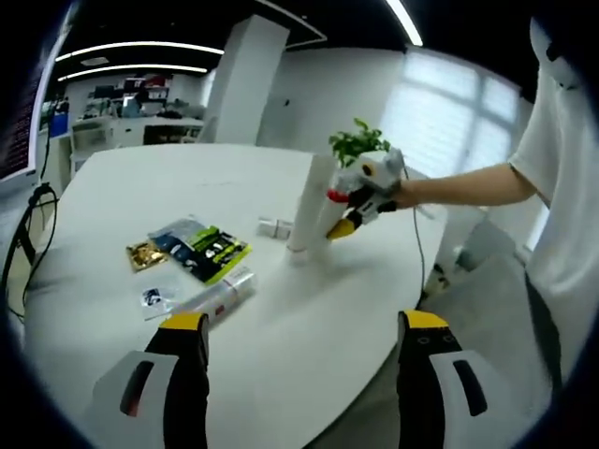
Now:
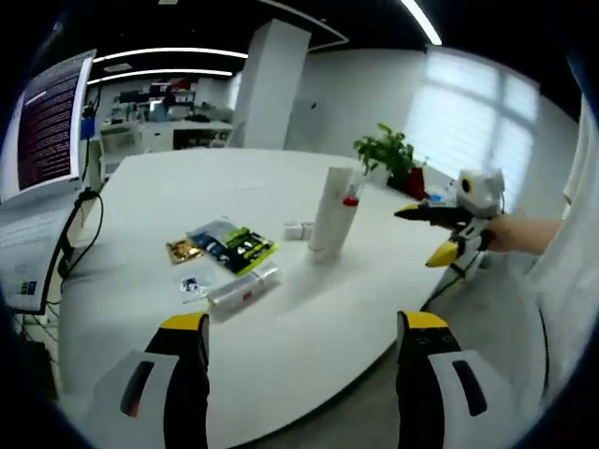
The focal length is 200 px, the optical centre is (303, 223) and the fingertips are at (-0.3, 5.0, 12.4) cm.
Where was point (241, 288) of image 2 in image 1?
[212, 300]
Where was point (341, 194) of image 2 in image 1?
[324, 186]
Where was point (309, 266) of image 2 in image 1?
[288, 269]
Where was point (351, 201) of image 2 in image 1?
[335, 195]
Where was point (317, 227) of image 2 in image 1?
[297, 224]
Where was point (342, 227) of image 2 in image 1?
[324, 224]
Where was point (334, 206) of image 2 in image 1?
[317, 200]
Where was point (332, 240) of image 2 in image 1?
[314, 239]
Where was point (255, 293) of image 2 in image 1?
[227, 306]
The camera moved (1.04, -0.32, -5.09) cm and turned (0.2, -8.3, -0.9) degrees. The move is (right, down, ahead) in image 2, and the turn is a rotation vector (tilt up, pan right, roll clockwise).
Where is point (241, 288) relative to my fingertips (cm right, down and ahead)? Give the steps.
Match in image 1: (212, 300)
Lens distortion: too large to triangulate
Depth ≈ 26.0 cm
Right of the camera ≈ -8.7 cm
Down from the camera ≈ 9.0 cm
Offset = (right, down, depth) - fingertips = (-8.7, 9.0, 26.0) - (-0.3, 5.0, 12.4) = (-8.4, 4.0, 13.6) cm
Between the fingers? no
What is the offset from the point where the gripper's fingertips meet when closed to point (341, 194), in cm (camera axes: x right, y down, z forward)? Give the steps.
Match in image 1: (324, 186)
Lens distortion: small
Without the rotation = (324, 186) rotated by (-0.2, 8.3, 0.9) degrees = (355, 186)
Disparity in x = 355 - 341 = 14 px
Pixels from centre = 355 - 303 = 52 px
Depth = (focal length · move right - pixels from centre · move ahead) / disparity = (200 · 1.04 - 52 · (-5.09)) / 14 = (208 - (-264.68)) / 14 = 472.68 / 14 = 33.8 cm
Right of the camera ≈ 6.5 cm
Down from the camera ≈ -5.1 cm
Offset = (right, down, depth) - fingertips = (6.5, -5.1, 33.8) - (-0.3, 5.0, 12.4) = (6.8, -10.1, 21.4) cm
Between the fingers? no
